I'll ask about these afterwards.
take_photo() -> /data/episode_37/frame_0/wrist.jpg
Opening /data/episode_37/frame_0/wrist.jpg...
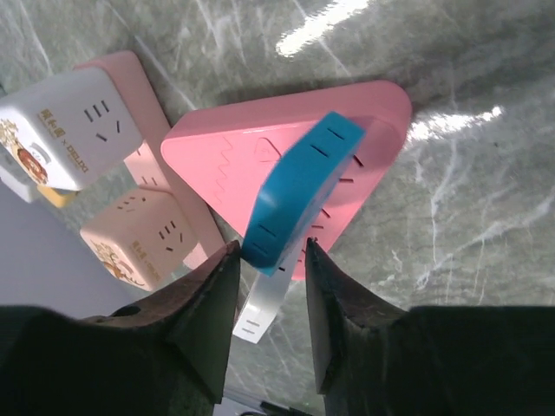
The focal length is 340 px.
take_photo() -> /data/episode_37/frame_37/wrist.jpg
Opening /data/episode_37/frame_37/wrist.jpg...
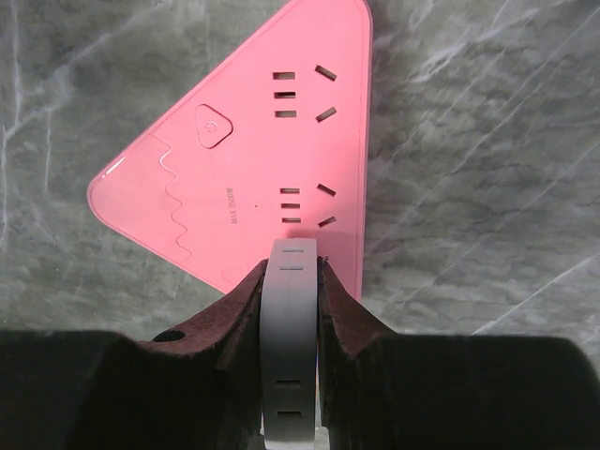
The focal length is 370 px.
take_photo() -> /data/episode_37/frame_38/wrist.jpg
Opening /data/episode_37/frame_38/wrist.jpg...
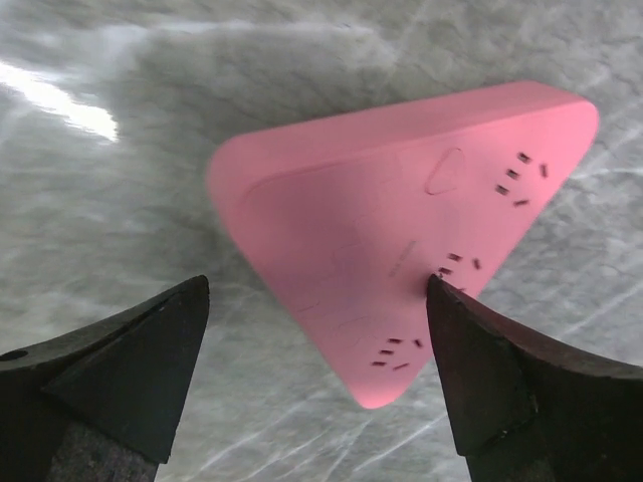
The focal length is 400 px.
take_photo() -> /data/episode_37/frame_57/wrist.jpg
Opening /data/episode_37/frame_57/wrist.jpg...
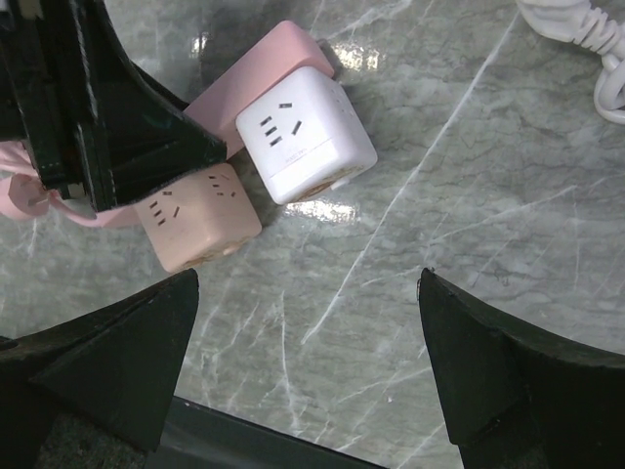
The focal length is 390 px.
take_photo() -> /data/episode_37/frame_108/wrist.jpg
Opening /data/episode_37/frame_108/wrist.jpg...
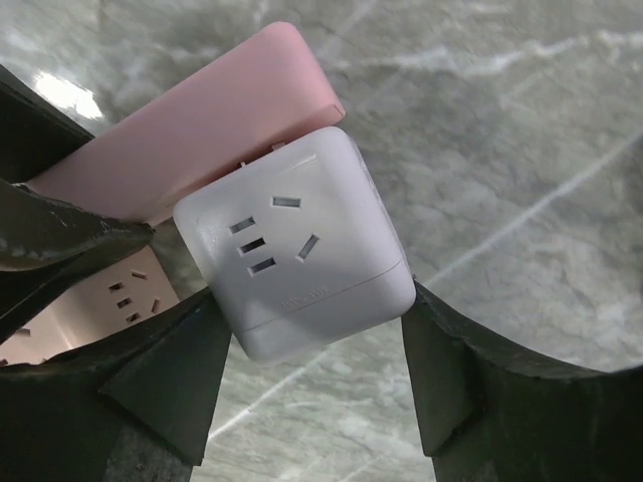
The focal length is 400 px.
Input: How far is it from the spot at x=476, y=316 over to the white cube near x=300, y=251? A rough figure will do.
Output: 11cm
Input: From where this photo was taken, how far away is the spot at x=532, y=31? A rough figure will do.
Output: 14cm
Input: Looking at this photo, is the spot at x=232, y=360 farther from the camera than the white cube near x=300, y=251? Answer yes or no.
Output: yes
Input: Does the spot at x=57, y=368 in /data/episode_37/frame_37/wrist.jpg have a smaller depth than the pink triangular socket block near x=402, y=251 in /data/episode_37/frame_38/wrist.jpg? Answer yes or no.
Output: yes
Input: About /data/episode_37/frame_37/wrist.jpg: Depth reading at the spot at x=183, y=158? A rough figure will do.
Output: 14cm
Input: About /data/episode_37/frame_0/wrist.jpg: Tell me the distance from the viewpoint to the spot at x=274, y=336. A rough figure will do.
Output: 42cm
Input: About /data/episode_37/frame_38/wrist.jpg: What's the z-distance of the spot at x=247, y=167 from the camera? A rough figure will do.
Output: 10cm
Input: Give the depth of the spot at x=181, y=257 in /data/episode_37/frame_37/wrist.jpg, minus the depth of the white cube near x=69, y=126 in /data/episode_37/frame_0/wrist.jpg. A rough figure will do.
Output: -3cm
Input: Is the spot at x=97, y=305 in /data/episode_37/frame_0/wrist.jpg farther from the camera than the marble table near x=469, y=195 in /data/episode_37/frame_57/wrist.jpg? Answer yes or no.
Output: yes
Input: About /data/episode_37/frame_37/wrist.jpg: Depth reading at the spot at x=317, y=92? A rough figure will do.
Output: 12cm
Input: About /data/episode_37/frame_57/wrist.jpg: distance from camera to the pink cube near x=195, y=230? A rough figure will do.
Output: 24cm
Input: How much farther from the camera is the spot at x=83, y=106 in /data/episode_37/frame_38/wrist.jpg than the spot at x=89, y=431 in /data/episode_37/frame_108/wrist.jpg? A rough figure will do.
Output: 6cm
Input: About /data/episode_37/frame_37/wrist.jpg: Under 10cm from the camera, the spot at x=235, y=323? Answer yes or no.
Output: yes
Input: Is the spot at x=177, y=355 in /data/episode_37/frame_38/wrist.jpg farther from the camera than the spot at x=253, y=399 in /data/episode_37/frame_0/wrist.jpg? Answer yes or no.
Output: no
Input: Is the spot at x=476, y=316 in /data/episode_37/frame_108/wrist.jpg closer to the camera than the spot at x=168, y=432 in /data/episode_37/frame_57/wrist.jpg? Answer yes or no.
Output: yes
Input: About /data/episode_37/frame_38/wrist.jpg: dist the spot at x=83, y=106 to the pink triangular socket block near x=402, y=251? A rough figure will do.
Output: 11cm
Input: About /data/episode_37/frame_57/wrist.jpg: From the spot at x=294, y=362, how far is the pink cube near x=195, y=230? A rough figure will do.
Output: 15cm
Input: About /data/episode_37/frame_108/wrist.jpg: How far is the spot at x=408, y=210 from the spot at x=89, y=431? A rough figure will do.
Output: 13cm
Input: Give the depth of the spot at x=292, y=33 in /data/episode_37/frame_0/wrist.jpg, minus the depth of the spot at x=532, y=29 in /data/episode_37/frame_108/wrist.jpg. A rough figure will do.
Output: 3cm
